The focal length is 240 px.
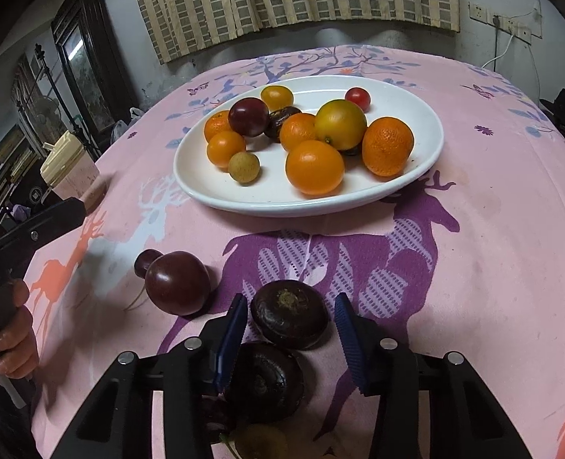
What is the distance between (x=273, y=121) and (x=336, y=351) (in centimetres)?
19.6

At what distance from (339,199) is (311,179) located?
3.3 centimetres

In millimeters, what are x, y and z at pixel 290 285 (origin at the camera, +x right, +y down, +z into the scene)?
(4, 29, 117)

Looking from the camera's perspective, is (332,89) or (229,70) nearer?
(332,89)

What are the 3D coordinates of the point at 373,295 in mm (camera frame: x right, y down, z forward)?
(51, 36, 120)

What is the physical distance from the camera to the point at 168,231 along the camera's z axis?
193 mm

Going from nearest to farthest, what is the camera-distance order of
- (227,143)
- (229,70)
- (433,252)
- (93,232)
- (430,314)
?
(430,314) < (433,252) < (227,143) < (93,232) < (229,70)

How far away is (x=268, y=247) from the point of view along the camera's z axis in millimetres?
156

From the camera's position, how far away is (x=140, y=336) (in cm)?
13.6

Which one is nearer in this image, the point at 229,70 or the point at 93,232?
the point at 93,232

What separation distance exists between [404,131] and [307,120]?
7.7 cm

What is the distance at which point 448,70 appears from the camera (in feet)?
1.064

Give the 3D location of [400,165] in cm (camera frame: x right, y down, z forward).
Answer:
(7.8, -4.4, 13.8)

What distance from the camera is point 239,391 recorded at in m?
0.090

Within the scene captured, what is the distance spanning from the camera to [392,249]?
0.134m

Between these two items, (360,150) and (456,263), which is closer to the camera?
(456,263)

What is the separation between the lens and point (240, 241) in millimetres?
165

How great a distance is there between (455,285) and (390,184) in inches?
2.83

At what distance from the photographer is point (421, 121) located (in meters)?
0.179

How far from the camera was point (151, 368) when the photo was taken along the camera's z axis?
0.210 feet

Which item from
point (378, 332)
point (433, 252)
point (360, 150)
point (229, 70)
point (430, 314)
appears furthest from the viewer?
point (229, 70)

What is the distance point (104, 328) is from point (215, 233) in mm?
132

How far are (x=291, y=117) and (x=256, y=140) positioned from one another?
6.6cm
